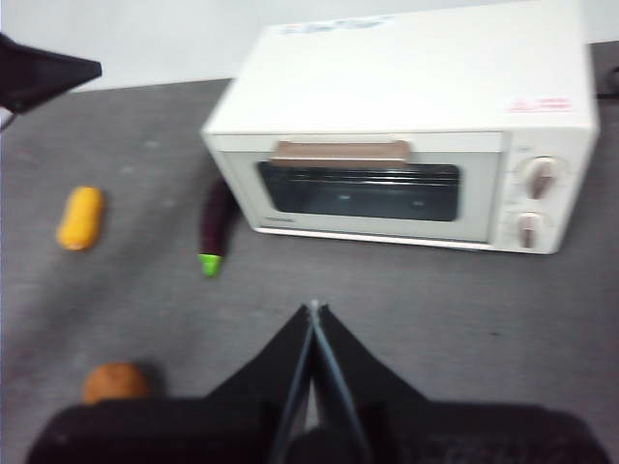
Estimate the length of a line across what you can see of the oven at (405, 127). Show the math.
True span ≈ 36.0 cm
Edges: (203, 127), (598, 127)
Apparent span = 598 − 203 = 395 px
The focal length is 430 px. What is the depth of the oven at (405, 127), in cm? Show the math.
Depth = focal length × true span / apparent span = 430 × 36.0 / 395 = 39.2 cm
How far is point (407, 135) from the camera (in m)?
0.39
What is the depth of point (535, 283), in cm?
49.1
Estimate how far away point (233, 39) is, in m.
0.82
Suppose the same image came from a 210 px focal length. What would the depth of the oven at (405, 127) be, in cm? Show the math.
Depth = focal length × true span / apparent span = 210 × 36.0 / 395 = 19.1 cm
